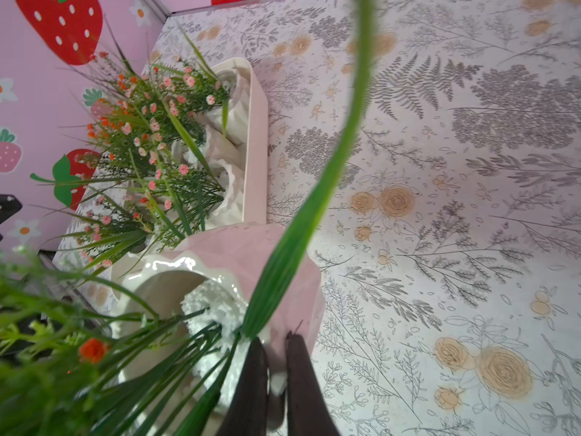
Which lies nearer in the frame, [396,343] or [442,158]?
[396,343]

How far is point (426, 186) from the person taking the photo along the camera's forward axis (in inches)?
12.23

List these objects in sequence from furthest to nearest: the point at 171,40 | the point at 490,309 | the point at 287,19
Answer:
the point at 171,40
the point at 287,19
the point at 490,309

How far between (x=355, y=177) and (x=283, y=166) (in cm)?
11.7

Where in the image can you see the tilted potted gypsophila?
(233,260)

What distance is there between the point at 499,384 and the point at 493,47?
36.0 cm

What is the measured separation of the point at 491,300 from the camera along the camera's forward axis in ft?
0.856

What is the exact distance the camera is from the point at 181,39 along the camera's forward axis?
0.618m

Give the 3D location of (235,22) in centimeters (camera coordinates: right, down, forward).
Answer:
(-12.9, -41.8, 54.7)

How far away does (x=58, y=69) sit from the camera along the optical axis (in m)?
0.555

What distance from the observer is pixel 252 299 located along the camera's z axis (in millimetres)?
86

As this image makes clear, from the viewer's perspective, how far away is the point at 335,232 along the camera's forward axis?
338 mm

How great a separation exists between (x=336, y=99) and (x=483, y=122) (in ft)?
0.628

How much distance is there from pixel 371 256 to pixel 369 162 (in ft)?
0.394

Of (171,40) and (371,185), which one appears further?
(171,40)

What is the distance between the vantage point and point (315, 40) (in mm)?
439

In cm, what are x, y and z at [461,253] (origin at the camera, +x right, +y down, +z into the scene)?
(18.5, 3.5, 28.0)

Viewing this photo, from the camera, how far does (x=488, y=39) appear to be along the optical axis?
1.075 feet
